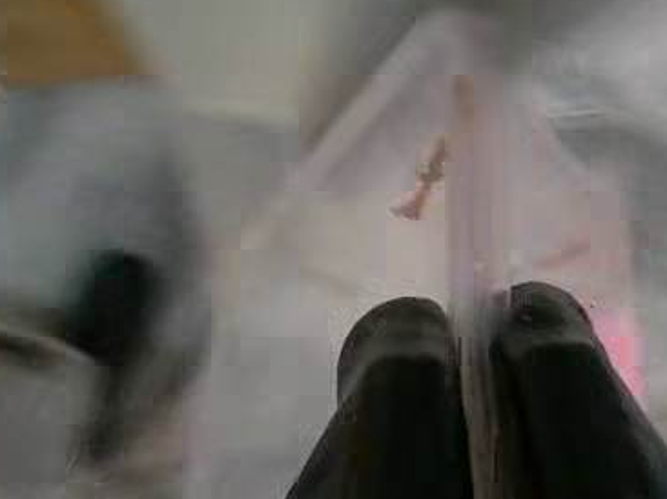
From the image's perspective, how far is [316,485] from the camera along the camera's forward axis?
0.215 feet

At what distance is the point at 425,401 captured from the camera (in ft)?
0.226

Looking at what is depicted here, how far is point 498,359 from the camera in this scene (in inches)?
3.14

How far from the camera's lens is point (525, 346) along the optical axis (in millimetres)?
78

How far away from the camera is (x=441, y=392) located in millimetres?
71

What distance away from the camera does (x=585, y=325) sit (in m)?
0.089

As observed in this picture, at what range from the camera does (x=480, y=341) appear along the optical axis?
87 millimetres

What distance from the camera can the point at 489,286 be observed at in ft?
0.320

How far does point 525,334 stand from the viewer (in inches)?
3.23

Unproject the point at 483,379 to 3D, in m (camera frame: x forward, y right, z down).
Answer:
(0.081, 0.017, 0.015)
